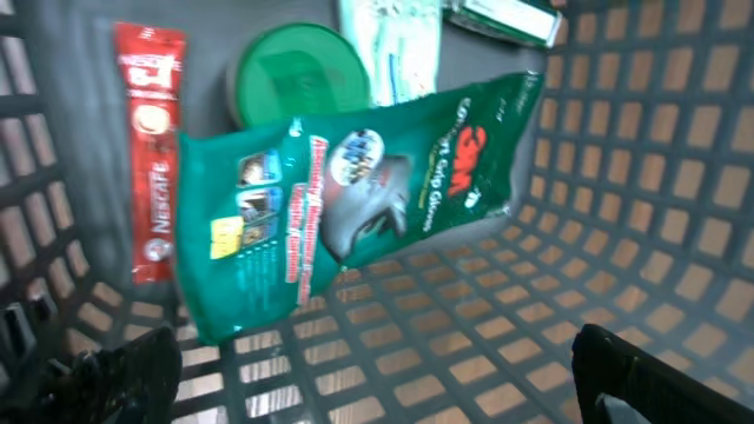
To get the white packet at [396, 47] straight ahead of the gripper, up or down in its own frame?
up

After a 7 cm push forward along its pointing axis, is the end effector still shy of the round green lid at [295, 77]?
yes

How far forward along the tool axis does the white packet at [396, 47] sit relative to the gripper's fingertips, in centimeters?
around 21.4 cm

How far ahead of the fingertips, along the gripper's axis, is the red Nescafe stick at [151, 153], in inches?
around 5.9 in

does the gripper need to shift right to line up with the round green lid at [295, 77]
no

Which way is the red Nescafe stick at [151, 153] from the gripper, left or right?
left

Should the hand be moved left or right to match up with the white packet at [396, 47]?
right

